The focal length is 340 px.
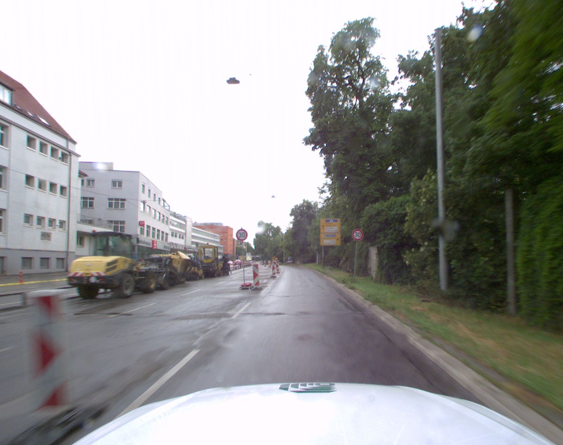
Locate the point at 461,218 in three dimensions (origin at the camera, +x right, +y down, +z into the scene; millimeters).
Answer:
(7089, -141, 13003)

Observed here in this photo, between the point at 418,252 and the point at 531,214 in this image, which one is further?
the point at 418,252

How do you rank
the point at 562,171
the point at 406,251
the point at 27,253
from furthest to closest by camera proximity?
the point at 27,253 → the point at 406,251 → the point at 562,171

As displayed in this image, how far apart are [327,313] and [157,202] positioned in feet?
239

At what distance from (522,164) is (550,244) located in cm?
345

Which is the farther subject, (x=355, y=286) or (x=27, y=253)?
(x=27, y=253)

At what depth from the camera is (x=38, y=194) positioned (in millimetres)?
36110

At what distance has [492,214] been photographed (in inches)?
486

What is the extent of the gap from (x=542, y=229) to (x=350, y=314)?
19.0 feet

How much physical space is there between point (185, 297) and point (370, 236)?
10.4m

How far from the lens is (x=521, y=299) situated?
961cm

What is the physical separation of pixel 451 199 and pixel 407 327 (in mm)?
7747

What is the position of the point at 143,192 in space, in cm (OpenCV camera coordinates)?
(-2539, -517, 6571)

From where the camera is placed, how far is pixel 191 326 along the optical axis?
750 centimetres

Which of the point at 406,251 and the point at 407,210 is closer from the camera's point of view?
the point at 407,210

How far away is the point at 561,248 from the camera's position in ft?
27.6

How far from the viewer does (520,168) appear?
445 inches

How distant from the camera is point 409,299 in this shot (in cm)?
1017

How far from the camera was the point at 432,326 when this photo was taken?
20.3ft

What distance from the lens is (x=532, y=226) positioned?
9.69m

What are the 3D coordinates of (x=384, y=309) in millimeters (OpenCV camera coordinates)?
(2657, 2192, 8385)

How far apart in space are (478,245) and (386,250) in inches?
194

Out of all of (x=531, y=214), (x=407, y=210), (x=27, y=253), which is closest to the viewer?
(x=531, y=214)
